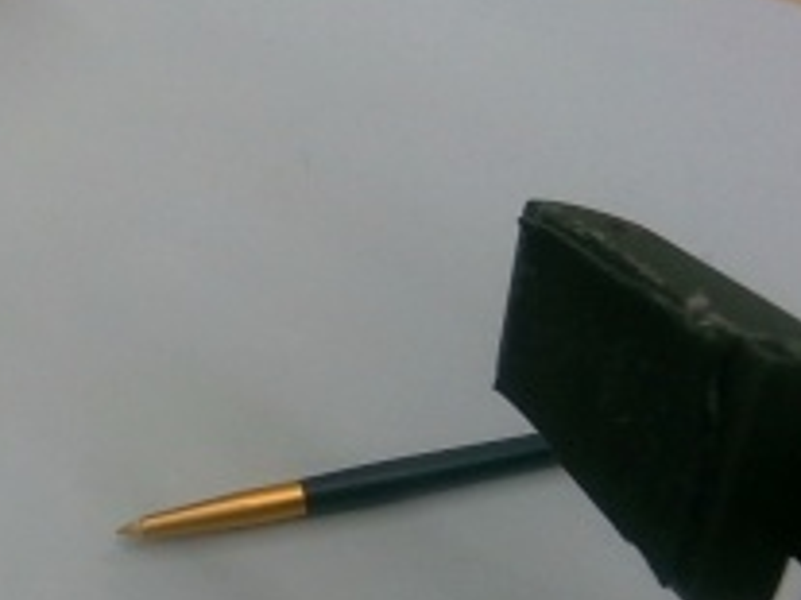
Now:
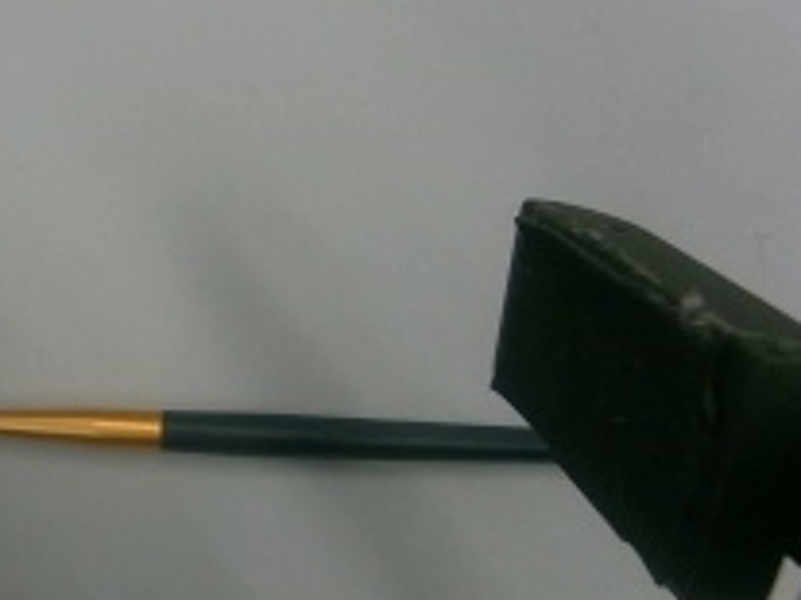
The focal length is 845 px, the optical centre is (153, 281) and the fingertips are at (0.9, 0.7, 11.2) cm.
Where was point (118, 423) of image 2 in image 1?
[263, 498]
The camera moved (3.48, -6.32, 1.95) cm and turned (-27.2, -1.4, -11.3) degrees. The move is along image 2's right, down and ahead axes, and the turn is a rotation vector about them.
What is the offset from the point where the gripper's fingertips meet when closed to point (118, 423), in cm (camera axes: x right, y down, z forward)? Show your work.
Match in image 1: (263, 498)
Lens distortion: small
Without the rotation = (263, 498) rotated by (27.2, 1.4, 11.3) degrees = (278, 111)
Shift in y = 111 - 423 = -312 px
Pixels from centre = 111 - 281 = -170 px
Depth = (focal length * move down - pixels from centre * move ahead) / shift = (845 * (-6.32) - (-170) * 1.95) / (-312) = (-5340.4 - (-331.5)) / (-312) = -5008.9 / (-312) = 16.1 cm
Right of the camera = (x - centre x) * depth / focal length = (118 - 153) * 16.1 / 845 = -0.7 cm
Down from the camera = (y - centre y) * depth / focal length = (423 - 281) * 16.1 / 845 = 2.7 cm
Offset = (right, down, depth) - fingertips = (-0.7, 2.7, 16.1) - (0.9, 0.7, 11.2) = (-1.6, 2.0, 4.9) cm
Between the fingers? no
